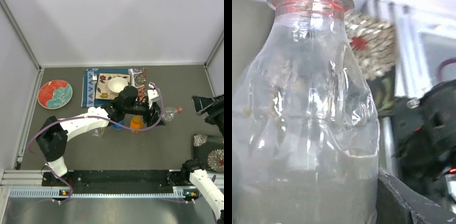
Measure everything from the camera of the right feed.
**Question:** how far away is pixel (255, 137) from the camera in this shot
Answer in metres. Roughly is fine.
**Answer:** 0.10 m.

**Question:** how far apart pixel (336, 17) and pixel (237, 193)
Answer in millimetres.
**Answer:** 69 mm.

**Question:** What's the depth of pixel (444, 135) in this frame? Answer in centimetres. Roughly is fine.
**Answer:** 33 cm.

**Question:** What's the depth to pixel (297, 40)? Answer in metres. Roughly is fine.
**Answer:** 0.11 m.

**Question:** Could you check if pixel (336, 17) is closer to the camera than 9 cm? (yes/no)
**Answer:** No.

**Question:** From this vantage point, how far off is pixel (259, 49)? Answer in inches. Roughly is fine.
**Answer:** 19 in.

